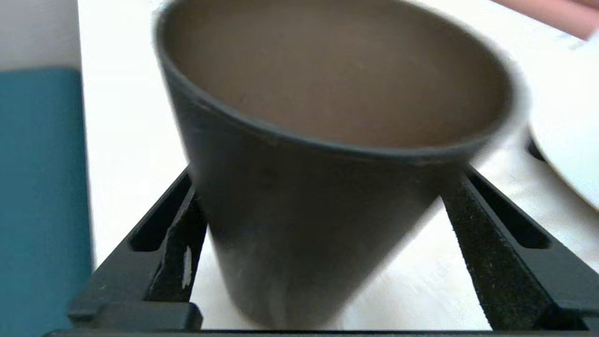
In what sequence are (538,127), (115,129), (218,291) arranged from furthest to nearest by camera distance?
(538,127)
(115,129)
(218,291)

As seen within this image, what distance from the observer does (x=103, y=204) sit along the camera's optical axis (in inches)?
6.72

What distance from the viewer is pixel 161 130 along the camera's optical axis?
8.41 inches

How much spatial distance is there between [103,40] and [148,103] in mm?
124

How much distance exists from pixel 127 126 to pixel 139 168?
46 mm

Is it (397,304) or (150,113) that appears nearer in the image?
(397,304)

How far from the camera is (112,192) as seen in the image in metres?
0.175

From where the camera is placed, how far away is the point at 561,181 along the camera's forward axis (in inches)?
8.67

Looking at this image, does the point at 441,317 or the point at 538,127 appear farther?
the point at 538,127

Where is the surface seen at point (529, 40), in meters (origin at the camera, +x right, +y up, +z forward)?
(0.347, 0.202, 0.454)

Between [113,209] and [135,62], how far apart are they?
166 millimetres

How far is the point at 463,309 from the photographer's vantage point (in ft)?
0.483

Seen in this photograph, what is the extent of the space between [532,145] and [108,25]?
0.419 m

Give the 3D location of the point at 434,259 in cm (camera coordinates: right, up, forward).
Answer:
(7.4, -4.6, 16.5)

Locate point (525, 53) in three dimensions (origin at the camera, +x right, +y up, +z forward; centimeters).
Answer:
(31.1, 16.6, 41.3)

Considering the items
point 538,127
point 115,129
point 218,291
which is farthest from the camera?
point 538,127

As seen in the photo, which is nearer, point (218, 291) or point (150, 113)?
point (218, 291)

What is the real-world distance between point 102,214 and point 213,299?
83 mm

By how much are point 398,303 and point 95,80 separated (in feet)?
0.905

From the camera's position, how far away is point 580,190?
8.12 inches

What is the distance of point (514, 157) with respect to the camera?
23.4cm

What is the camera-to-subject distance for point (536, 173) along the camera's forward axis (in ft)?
0.737

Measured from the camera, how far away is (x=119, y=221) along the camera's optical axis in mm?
164
